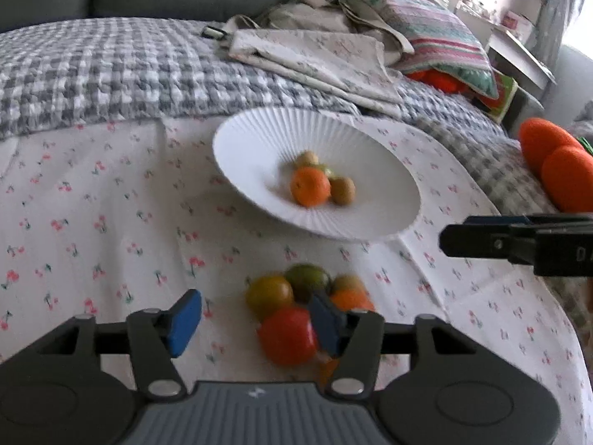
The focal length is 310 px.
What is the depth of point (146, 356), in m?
0.072
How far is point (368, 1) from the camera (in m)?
0.590
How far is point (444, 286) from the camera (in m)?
0.253
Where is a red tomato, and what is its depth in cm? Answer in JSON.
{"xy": [286, 333], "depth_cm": 17.7}
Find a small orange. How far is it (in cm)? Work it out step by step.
Location: (309, 186)
Edge pixels: (310, 166), (310, 207)
Span in pixels = 207 − 166 = 41 px
Physical span ≈ 3.6 cm
Distance = focal length × physical span ÷ span in pixels = 310 × 3.6 ÷ 41 = 27.2 cm
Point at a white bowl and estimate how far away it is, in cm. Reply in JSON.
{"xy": [256, 145], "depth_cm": 31.8}
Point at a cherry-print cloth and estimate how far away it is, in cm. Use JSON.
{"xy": [103, 220], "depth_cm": 24.0}
